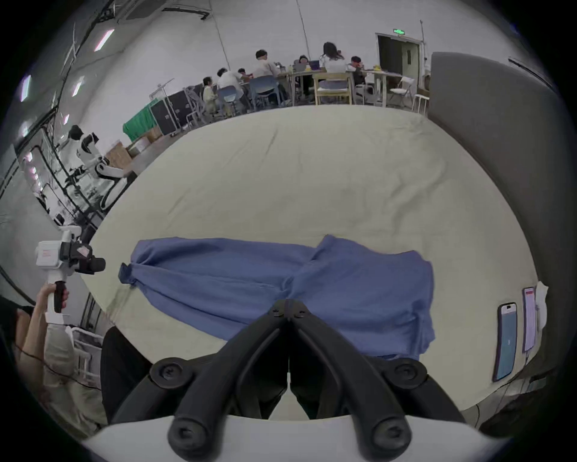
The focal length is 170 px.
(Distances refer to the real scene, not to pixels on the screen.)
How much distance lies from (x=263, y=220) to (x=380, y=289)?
0.27m

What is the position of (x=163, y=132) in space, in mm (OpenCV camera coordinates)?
(-3870, -3037, 3774)

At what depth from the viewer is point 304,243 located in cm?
31.5

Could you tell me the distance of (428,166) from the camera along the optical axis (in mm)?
400

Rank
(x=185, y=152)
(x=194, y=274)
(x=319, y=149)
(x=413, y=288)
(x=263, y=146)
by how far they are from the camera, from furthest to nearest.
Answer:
(x=185, y=152) > (x=263, y=146) > (x=319, y=149) > (x=194, y=274) > (x=413, y=288)

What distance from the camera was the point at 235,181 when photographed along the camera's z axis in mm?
491

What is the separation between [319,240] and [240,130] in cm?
85.4

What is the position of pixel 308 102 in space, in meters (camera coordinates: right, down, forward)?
(0.442, -2.821, 3.067)

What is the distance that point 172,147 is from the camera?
41.76 inches

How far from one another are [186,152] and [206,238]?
82.9 centimetres

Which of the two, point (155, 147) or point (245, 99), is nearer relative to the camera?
point (245, 99)

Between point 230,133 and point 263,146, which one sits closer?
point 263,146

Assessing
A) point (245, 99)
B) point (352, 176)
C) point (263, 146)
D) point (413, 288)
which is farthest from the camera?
point (245, 99)

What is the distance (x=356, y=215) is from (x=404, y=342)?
25.0 centimetres

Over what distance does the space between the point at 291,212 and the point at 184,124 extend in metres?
5.79

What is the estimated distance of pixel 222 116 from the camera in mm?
3338

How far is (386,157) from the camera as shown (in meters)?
0.45

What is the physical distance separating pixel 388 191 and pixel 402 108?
4.11 meters

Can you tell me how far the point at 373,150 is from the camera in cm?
48.3

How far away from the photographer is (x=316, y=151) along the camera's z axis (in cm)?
52.0

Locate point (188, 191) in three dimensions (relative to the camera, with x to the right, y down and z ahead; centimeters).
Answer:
(-34.9, -13.9, 52.2)

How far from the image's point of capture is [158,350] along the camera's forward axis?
8.42 inches
